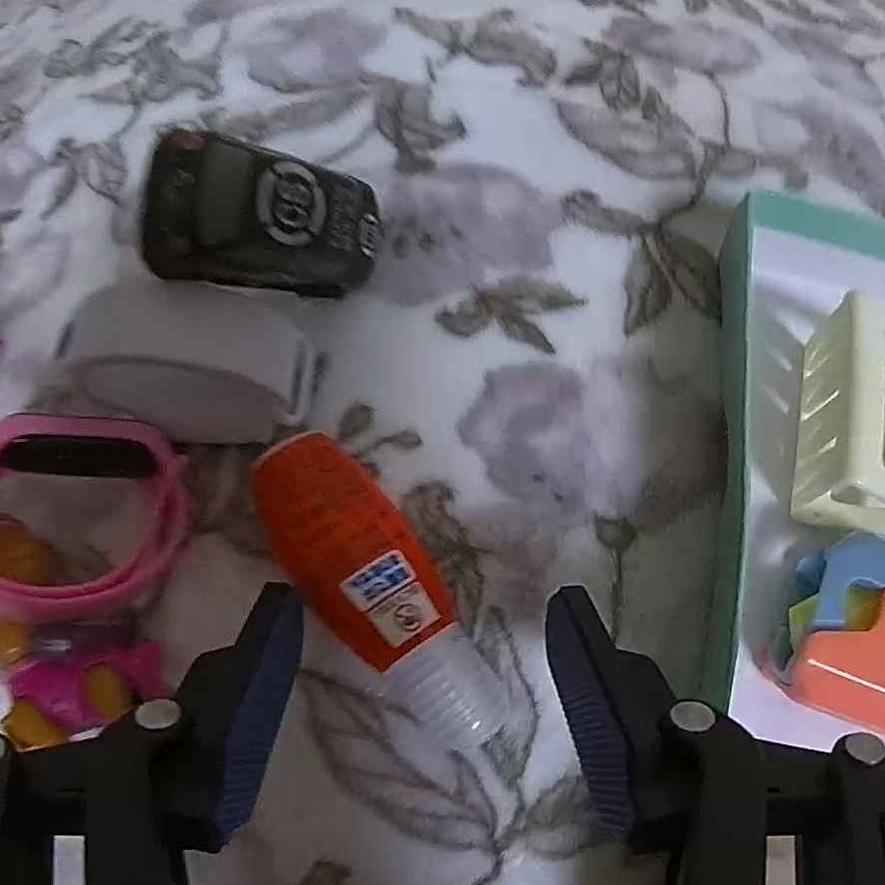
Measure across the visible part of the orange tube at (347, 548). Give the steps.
Physical size: about 5.3 cm
Edges: (270, 447), (421, 646)
Apparent size = sqrt((421 - 270)^2 + (646 - 447)^2) = 250 px
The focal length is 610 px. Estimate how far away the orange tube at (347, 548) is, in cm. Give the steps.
Depth = focal length * physical size / apparent size = 610 * 5.3 / 250 = 12.9 cm
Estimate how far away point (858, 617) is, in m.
0.102
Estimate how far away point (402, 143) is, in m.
0.188
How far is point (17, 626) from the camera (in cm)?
11.5
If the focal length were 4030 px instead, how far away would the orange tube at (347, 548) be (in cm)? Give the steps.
Depth = focal length * physical size / apparent size = 4030 * 5.3 / 250 = 85.4 cm
